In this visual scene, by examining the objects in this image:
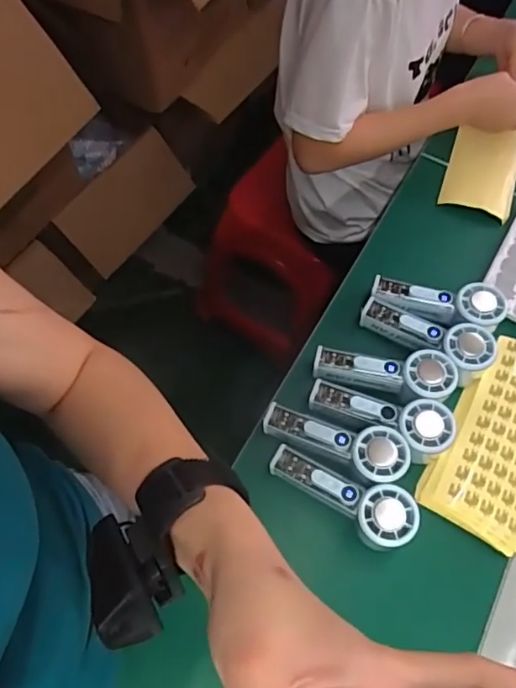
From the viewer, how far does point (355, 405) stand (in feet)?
1.958

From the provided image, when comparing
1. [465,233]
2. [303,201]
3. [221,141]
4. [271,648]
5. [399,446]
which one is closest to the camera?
[271,648]

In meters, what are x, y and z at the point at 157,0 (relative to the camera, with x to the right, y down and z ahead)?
(-0.177, -0.607, 0.972)

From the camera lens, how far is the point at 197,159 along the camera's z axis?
1713mm

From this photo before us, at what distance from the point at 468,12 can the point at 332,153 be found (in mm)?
386

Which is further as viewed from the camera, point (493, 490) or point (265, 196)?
point (265, 196)

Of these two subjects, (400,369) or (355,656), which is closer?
(355,656)

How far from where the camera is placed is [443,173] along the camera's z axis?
79.9 cm

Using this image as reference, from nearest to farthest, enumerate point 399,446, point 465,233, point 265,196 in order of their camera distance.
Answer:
point 399,446 < point 465,233 < point 265,196

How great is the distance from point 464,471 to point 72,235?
1.014m

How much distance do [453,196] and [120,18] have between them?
702 millimetres

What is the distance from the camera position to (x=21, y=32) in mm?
855

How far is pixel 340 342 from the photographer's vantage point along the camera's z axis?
2.256 ft

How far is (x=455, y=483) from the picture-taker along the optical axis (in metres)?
0.584

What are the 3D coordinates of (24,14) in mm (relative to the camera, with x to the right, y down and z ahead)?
(-357, -503, 841)

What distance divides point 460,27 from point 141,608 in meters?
0.953

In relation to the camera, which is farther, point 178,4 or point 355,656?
point 178,4

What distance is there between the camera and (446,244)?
2.533ft

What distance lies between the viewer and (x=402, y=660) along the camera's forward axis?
20.3 centimetres

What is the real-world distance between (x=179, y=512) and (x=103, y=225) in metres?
1.129

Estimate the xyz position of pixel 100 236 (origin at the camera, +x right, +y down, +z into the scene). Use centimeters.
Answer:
(-36.8, -25.1, 128.6)

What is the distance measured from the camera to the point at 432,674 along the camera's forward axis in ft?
0.659

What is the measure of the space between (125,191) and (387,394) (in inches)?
36.00
